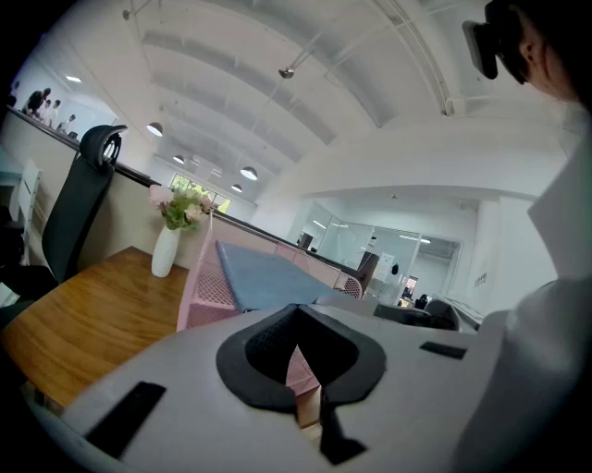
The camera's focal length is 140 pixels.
Guess how far the point at (194, 175) is from the lens.
About 4.45 m
How far into the scene is the point at (315, 157), counting from the camera?
About 3.20 m
Does the point at (346, 207) lie beyond 6.5 m of the camera? (Y/N)
N
I'm trying to tell which is farther from the camera, the point at (412, 280) or the point at (360, 240).
The point at (412, 280)
Compute the depth of the point at (251, 185) in camera coordinates.
About 5.15 m
Camera distance of the point at (228, 205)?
About 5.08 m
